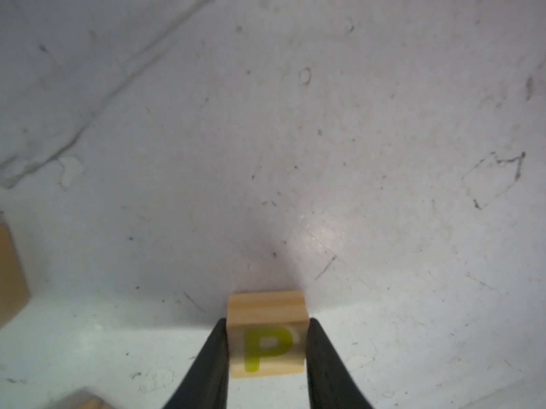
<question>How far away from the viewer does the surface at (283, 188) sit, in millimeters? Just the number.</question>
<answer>81</answer>
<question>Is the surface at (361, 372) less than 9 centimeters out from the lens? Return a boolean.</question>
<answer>False</answer>
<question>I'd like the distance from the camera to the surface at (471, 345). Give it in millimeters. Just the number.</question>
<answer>129</answer>
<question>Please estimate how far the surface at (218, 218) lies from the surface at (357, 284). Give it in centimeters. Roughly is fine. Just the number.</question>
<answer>7</answer>
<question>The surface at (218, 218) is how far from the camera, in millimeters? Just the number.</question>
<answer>82</answer>
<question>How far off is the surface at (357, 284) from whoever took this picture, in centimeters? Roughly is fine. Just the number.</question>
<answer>10</answer>
